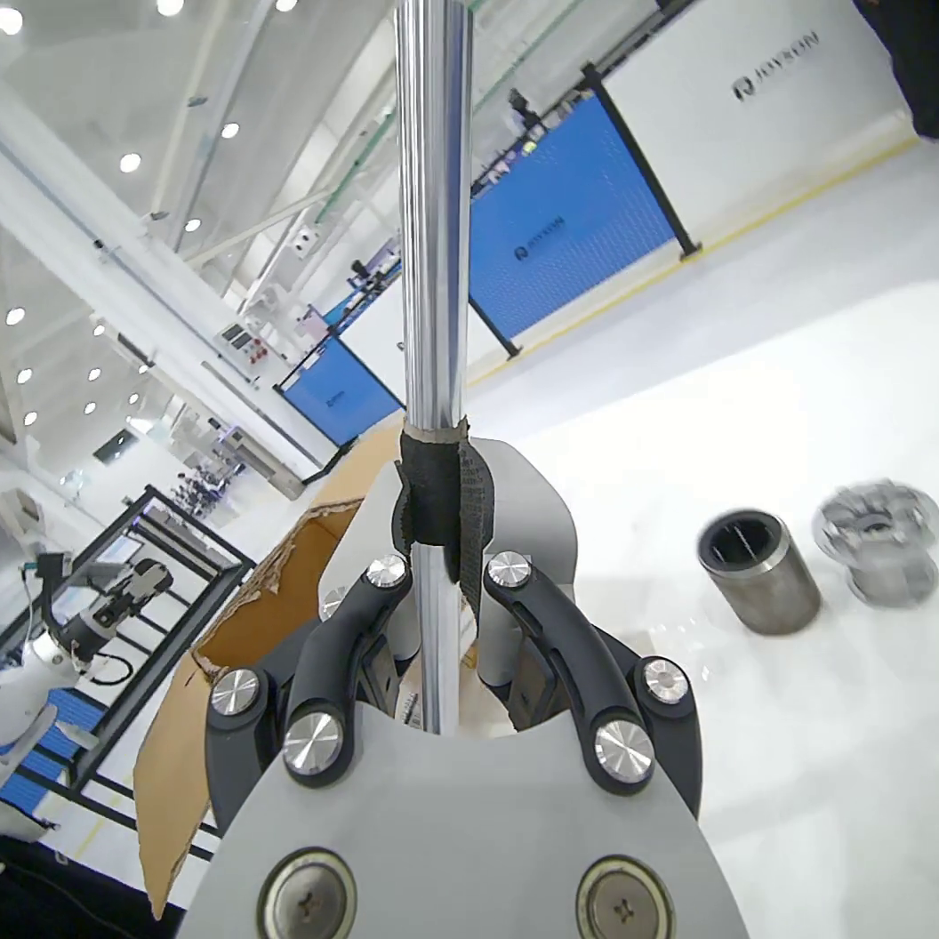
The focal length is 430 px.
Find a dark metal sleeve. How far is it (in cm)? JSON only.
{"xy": [758, 573], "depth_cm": 22.9}
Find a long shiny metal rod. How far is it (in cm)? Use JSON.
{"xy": [434, 220], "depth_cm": 9.0}
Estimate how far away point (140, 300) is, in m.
3.774
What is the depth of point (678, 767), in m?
0.062
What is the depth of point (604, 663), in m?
0.070
